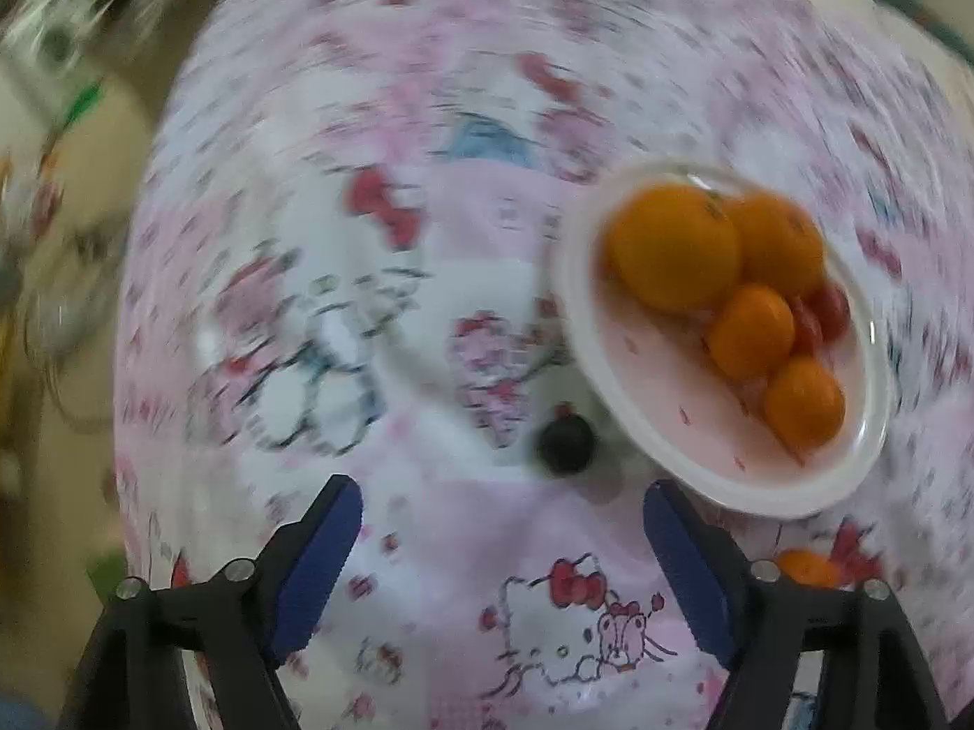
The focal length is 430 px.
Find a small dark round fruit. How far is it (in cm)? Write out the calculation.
Pixel: (566, 442)
Endpoints: (551, 421), (583, 469)
Apparent size = sqrt((583 - 551)**2 + (469 - 421)**2) = 58 px
Real size ~ 2.2 cm
Depth = focal length * real size / apparent size = 430 * 2.2 / 58 = 16.3 cm
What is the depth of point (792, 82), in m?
0.28
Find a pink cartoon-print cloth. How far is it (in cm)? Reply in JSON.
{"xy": [392, 112], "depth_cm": 20.3}
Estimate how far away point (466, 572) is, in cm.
14.4
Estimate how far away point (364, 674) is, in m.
0.12
